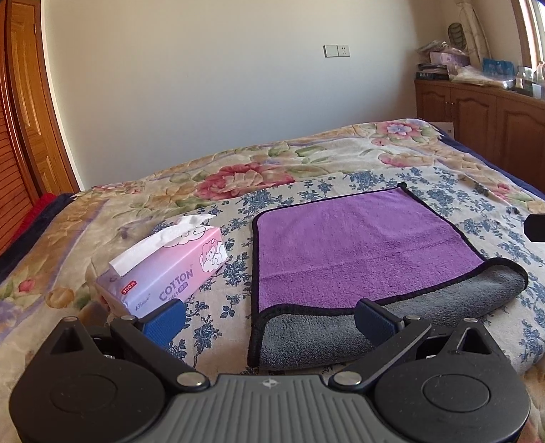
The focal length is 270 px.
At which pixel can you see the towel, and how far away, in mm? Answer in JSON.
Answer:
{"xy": [361, 249], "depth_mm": 324}

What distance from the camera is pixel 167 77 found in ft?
4.569

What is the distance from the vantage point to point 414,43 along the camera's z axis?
4.599 ft

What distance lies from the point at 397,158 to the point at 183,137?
1350mm

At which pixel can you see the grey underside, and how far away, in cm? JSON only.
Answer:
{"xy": [422, 306], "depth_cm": 20.9}

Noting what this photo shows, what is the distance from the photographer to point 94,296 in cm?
36.3

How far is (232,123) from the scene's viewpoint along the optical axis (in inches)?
62.97

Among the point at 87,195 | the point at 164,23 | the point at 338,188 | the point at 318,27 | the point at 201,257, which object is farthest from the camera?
the point at 318,27

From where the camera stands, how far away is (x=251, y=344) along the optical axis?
192 millimetres

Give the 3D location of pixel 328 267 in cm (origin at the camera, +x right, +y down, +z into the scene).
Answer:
(6.6, 5.4, 30.6)

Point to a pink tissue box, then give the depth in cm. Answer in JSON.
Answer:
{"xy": [168, 267], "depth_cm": 27.0}

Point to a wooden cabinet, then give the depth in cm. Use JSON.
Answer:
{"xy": [483, 113], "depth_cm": 101.1}

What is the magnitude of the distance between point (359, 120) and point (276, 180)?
129.8 centimetres

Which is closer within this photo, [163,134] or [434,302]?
[434,302]

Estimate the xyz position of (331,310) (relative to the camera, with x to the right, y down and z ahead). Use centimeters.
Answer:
(5.4, 8.0, 22.9)

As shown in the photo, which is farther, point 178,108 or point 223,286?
point 178,108

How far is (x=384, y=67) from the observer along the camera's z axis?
4.917 ft

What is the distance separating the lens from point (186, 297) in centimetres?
29.5

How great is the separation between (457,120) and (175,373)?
5.860 feet

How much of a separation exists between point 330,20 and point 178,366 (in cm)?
189.3

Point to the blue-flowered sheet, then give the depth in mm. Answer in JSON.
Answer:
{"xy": [443, 199], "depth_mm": 418}

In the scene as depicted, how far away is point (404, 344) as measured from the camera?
0.072m
